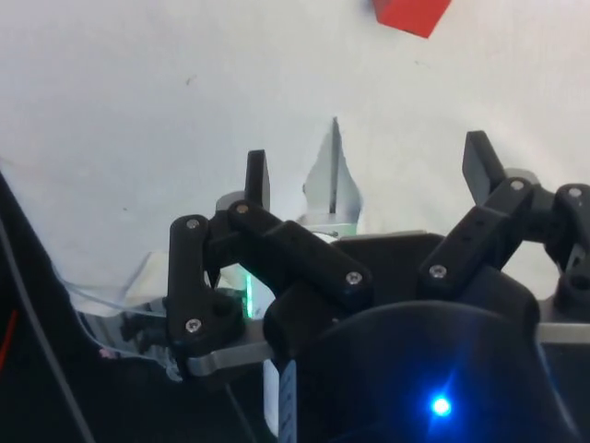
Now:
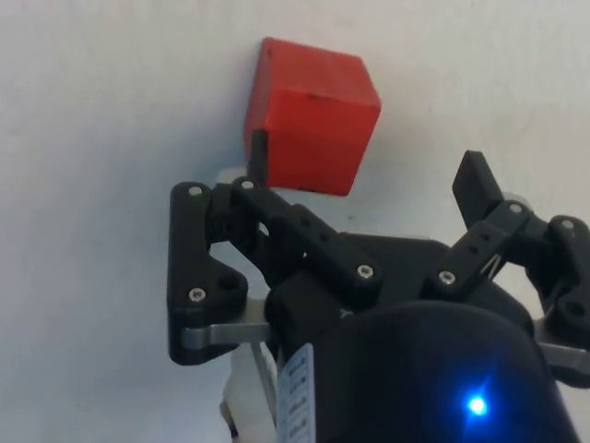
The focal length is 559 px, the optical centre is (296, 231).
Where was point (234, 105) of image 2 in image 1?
out of view
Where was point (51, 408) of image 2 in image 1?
[197, 171]
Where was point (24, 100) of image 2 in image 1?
out of view
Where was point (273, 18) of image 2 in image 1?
out of view
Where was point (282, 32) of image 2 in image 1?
out of view
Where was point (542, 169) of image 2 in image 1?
[537, 45]
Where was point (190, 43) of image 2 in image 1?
out of view
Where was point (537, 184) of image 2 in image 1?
[532, 55]
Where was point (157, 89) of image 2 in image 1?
out of view
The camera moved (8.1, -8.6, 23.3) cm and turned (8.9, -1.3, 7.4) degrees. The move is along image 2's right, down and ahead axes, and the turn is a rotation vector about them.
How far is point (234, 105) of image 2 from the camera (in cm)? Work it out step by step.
Same point in image 1: out of view, so can't triangulate
Depth ≈ 28.1 cm
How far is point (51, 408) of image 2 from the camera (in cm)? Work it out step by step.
Same point in image 1: (197, 171)
Lens distortion: small
Without the rotation = (197, 171) rotated by (-8.9, 1.3, -7.4) degrees = (209, 270)
Disparity in x = 209 - 51 = 158 px
Pixels from centre = 209 - 296 = -87 px
Depth = (focal length × move right - pixels from centre × move ahead) / disparity = (559 × 8.1 - (-87) × 23.3) / 158 = (4527.9 - (-2027.1)) / 158 = 6555 / 158 = 41.5 cm
